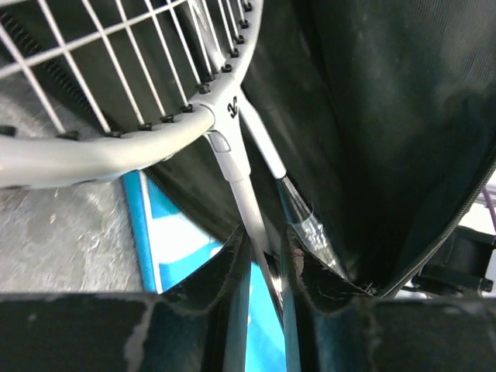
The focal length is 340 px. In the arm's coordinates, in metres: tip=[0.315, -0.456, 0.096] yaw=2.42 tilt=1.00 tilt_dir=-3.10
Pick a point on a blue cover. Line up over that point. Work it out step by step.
Blue cover: at (176, 247)
Where the gripper would land: (184, 202)
Error right in the image ≈ -0.005 m
Error up in the image ≈ -0.027 m
Image right, in the arm's axes = (cos(yaw), sin(yaw)) = (cos(2.42), sin(2.42)) = (-0.751, 0.661)
Image up, in the arm's axes = (-sin(yaw), cos(yaw)) = (-0.661, -0.751)
Move = error right * image right + error up * image up = -0.005 * (-0.751, 0.661) + (-0.027) * (-0.661, -0.751) = (0.022, 0.017) m
Goal = tip + move = (0.315, -0.456) + (0.022, 0.017) = (0.337, -0.439) m
Length of the move = sqrt(0.022^2 + 0.017^2) = 0.028 m
Lined up to begin with (within 0.02 m)? 0.028 >= 0.02, so no
